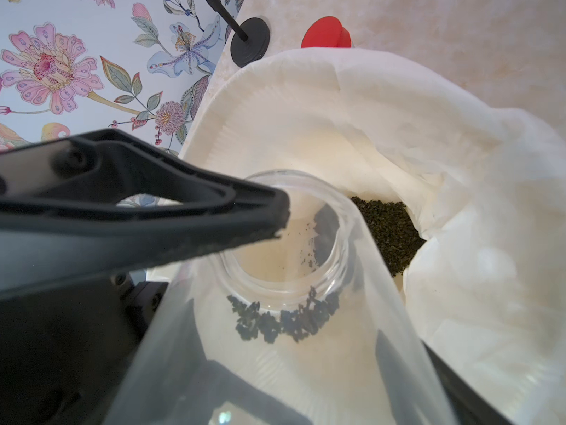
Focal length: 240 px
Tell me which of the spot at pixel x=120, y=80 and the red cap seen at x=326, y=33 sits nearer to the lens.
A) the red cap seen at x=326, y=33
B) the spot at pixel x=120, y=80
A
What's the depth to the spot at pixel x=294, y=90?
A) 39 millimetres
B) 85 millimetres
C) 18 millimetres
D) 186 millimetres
D
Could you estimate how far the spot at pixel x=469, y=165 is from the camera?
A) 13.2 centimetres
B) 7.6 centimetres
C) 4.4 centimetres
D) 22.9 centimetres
A
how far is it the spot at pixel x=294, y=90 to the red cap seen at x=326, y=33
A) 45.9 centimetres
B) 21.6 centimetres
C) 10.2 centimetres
B
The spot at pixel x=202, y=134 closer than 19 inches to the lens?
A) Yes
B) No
A
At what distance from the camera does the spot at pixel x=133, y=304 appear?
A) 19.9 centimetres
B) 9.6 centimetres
B
